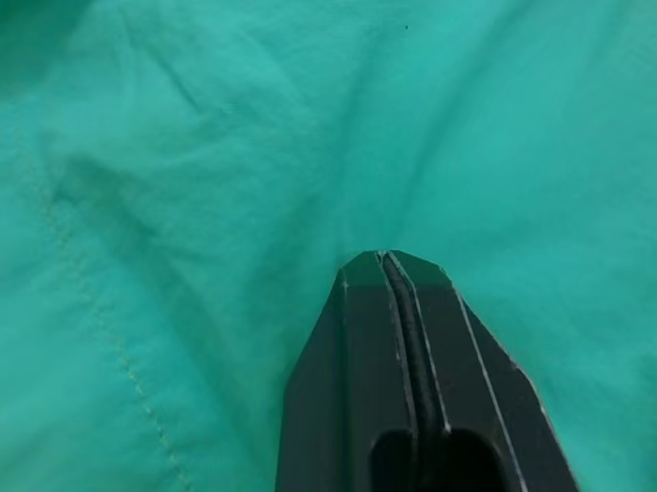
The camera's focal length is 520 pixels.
So how far away from us is point (70, 162) in this picture? Measure in inches.
Answer: 3.6 inches.
does point (565, 178) sit further than 6 inches away from the lens
Answer: Nope.
Report the point-to-point distance between point (131, 57) and point (387, 67). Measure in inches.
Answer: 2.0 inches.
How far off is point (608, 219) from point (345, 244)? Measure in inches.
Answer: 2.0 inches.
Is the separation between point (345, 244) and the camera under 2.7 inches?
Answer: Nope.
Please verify whether the lens is less than 2 inches from point (131, 57).
Answer: Nope.
Tell me the distance from the viewpoint to point (479, 73). Measure in inches.
Answer: 4.2 inches.
At what distance from the camera does point (608, 219) appear? Measure in inches.
Answer: 3.9 inches.
